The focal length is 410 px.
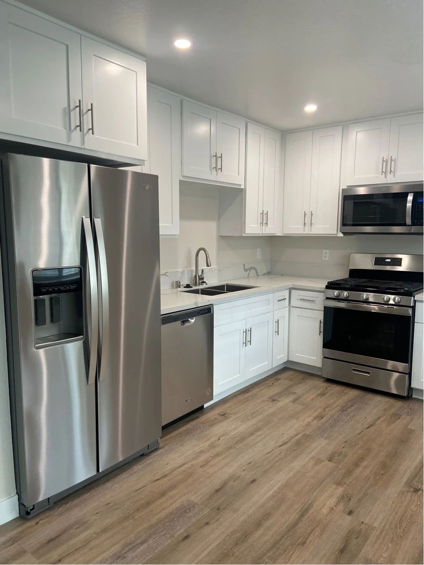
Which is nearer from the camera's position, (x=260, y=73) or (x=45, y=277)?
(x=45, y=277)

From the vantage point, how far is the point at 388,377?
138 inches

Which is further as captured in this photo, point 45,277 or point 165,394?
point 165,394

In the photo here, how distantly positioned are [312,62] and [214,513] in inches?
104

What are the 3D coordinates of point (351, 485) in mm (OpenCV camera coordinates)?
(791, 1151, 2309)

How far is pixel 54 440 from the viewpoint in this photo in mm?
2018

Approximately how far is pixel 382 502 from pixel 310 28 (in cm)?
251

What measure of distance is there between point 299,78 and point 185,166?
1010mm

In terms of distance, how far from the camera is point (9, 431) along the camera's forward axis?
6.52 feet

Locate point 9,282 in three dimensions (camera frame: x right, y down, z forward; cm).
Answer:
(-93, 0, 187)

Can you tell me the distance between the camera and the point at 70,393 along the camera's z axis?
80.9 inches

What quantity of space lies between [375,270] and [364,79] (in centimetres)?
187

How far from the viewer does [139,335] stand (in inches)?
94.2

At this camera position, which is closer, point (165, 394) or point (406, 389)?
point (165, 394)

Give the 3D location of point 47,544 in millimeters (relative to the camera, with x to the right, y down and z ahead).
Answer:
(-746, 1189, 1851)

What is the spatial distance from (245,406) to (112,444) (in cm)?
131

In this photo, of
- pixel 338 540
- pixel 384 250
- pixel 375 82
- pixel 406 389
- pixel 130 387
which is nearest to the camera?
pixel 338 540

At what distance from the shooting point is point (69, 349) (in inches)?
80.3

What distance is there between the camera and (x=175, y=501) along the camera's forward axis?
216 centimetres

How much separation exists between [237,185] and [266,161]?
1.77 ft

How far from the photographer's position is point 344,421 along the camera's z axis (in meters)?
3.07

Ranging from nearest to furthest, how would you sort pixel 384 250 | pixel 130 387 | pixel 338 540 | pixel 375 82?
pixel 338 540, pixel 130 387, pixel 375 82, pixel 384 250

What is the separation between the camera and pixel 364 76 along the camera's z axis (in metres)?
2.72
